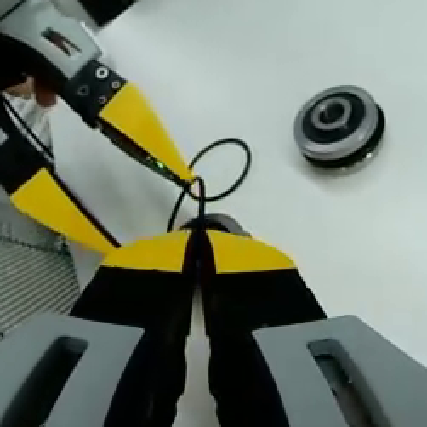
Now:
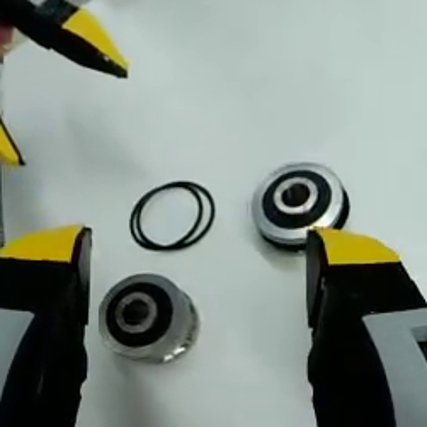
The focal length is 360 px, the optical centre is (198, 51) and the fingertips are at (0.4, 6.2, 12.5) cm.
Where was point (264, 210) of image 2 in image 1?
[304, 132]
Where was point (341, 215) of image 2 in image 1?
[376, 127]
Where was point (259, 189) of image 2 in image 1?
[298, 116]
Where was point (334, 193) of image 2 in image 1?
[367, 107]
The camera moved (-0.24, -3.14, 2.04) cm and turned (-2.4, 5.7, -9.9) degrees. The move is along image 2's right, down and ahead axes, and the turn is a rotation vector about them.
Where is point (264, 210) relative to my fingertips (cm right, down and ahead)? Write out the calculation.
Same point in image 1: (304, 132)
Lens distortion: too large to triangulate
Depth by eye ≈ 14.6 cm
Right of the camera ≈ 2.9 cm
Down from the camera ≈ 7.0 cm
Offset = (right, down, depth) - fingertips = (2.9, 7.0, 14.6) - (0.4, 6.2, 12.5) = (2.5, 0.8, 2.1) cm
Between the fingers? no
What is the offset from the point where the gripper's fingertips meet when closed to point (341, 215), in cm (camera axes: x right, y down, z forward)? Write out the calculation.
Same point in image 1: (376, 127)
Lens distortion: too large to triangulate
Depth by eye ≈ 13.4 cm
Right of the camera ≈ 6.1 cm
Down from the camera ≈ 7.0 cm
Offset = (right, down, depth) - fingertips = (6.1, 7.0, 13.4) - (0.4, 6.2, 12.5) = (5.7, 0.8, 0.9) cm
Between the fingers? no
